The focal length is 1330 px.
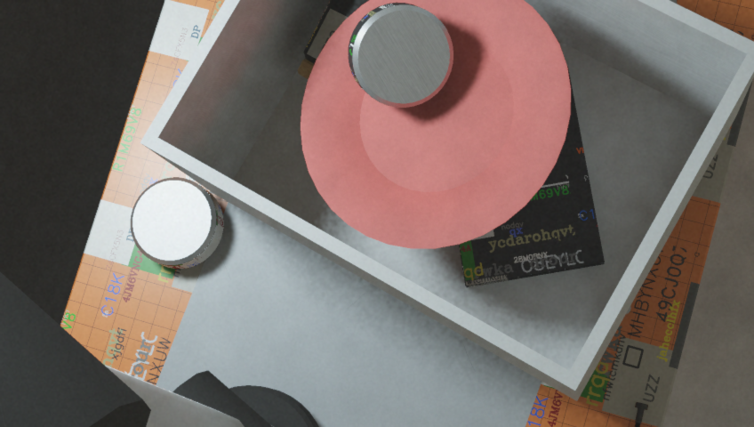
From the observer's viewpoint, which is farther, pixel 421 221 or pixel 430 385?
pixel 430 385

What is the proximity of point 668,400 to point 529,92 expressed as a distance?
1.038 ft

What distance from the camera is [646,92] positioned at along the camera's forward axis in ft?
4.076

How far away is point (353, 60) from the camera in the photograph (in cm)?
109.0

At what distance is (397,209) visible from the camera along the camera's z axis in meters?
1.115

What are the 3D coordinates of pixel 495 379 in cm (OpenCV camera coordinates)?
(10.9, 15.3, 122.1)

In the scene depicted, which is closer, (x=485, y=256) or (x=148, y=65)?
(x=485, y=256)

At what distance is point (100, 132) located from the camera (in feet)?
5.961

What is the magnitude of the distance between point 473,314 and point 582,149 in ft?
0.600

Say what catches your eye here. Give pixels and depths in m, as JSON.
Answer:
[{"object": "plate", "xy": [445, 139], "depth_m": 1.120}]

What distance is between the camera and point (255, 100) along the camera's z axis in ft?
4.055

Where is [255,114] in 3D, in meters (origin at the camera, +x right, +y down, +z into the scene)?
(-0.115, -0.094, 1.255)

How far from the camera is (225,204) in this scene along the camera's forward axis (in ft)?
4.232

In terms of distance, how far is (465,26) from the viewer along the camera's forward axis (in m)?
1.132

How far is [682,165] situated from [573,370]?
0.312 metres

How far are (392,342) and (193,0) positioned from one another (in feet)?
1.312

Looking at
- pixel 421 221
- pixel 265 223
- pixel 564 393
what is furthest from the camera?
pixel 265 223

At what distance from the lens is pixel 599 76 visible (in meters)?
1.252
